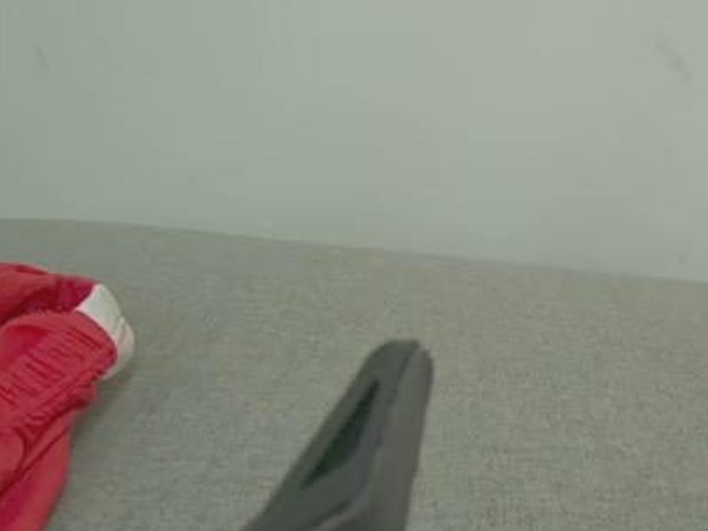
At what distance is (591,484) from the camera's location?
272 millimetres

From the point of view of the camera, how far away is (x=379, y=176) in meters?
0.641

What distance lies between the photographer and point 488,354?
349mm

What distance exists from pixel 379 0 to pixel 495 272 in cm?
24.5

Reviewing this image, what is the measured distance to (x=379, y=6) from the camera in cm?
59.4

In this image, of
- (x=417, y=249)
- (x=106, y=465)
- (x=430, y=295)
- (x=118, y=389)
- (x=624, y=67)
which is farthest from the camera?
(x=417, y=249)

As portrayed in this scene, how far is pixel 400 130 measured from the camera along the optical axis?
0.625m

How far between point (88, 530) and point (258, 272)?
0.568 ft

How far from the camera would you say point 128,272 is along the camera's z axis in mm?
417

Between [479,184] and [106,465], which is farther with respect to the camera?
[479,184]

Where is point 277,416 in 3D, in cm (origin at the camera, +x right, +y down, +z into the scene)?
(-2.5, 5.2, 31.0)

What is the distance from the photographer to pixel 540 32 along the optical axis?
1.913 feet

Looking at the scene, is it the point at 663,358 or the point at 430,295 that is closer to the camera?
the point at 663,358

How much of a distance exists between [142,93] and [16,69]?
83 millimetres

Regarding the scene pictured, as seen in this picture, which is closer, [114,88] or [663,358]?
[663,358]

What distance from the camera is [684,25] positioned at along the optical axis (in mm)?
565

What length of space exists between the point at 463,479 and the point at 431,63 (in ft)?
1.274

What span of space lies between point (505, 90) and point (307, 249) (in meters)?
0.225

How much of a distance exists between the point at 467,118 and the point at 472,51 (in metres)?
0.047

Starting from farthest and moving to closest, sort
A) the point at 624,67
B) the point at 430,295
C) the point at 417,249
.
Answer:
the point at 417,249, the point at 624,67, the point at 430,295

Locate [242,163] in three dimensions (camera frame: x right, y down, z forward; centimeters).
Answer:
(-7.5, -7.2, 65.3)

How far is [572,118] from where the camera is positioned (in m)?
0.602

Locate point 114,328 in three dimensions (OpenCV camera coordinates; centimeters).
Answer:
(-7.6, 2.1, 30.9)
